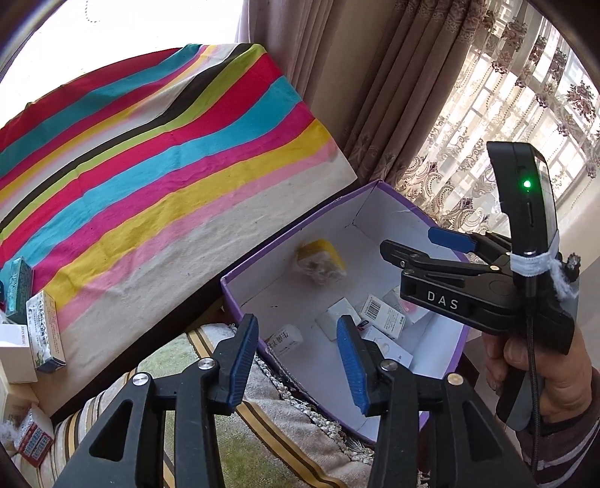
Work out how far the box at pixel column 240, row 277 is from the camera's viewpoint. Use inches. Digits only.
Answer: 8.8
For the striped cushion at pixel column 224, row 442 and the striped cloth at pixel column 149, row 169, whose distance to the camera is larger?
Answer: striped cloth
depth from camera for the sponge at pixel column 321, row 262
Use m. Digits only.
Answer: 0.304
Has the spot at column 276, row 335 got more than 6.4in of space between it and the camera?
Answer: Yes
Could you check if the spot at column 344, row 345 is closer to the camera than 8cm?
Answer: No
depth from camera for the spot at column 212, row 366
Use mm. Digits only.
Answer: 74
